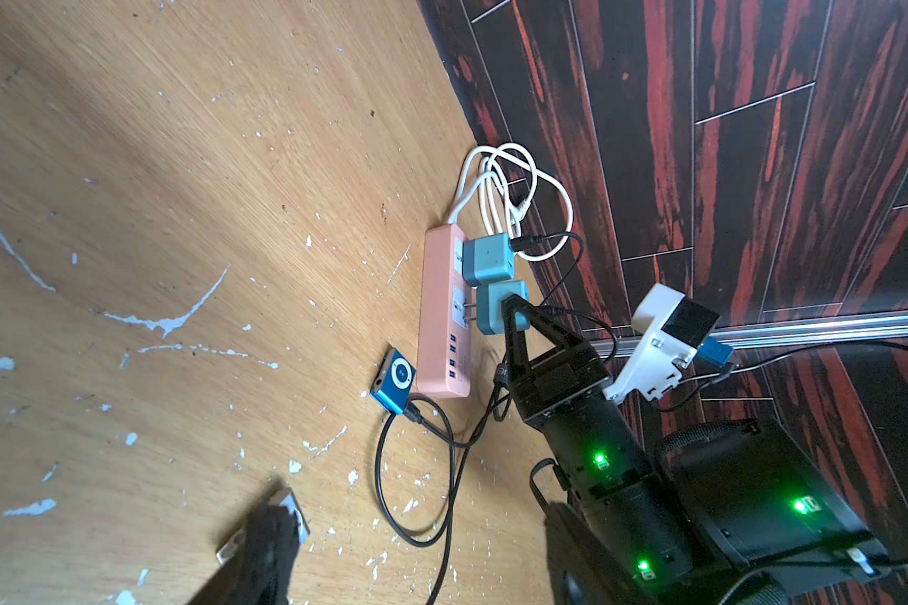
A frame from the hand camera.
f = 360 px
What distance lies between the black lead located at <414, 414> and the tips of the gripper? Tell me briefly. Close to 20.4 cm.
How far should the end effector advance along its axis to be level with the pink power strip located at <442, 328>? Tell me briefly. About 21.4 cm.
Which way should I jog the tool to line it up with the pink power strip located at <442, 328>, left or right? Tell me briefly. Right, that's it.
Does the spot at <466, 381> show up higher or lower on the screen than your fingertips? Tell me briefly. The spot at <466, 381> is higher in the frame.
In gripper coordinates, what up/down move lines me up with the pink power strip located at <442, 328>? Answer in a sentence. Move 6.0 cm down.
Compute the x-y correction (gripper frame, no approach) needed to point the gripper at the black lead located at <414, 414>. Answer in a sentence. Shift 0.2 cm right and 11.3 cm down.
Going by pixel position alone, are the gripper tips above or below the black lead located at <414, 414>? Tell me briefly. The gripper tips appear below the black lead located at <414, 414> in the picture.
